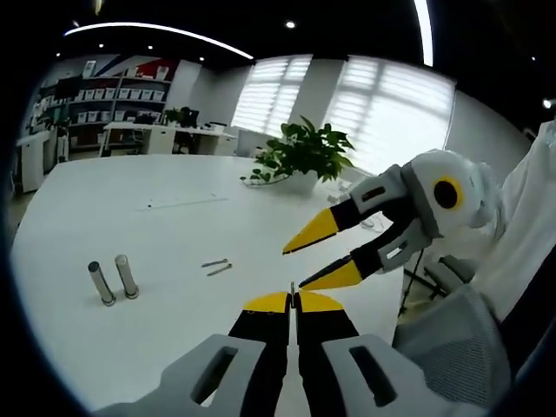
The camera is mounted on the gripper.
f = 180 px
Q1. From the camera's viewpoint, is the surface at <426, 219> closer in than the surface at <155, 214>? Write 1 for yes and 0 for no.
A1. 1

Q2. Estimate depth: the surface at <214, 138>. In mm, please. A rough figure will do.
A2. The surface at <214, 138> lies at roughly 2875 mm from the camera.

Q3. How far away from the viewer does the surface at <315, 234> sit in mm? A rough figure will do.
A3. The photo places the surface at <315, 234> at a depth of 139 mm.

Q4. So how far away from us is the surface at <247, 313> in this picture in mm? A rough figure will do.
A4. From where the picture was taken, the surface at <247, 313> is about 81 mm away.

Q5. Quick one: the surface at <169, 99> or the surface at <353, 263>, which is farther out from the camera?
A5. When the surface at <353, 263> and the surface at <169, 99> are compared by camera distance, the farther is the surface at <169, 99>.

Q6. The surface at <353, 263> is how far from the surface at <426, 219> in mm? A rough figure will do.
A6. Measured in 3D, the distance from the surface at <426, 219> to the surface at <353, 263> is 83 mm.

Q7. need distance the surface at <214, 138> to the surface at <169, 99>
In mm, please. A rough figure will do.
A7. Taking depth into account, the surface at <214, 138> and the surface at <169, 99> are 2467 mm apart.

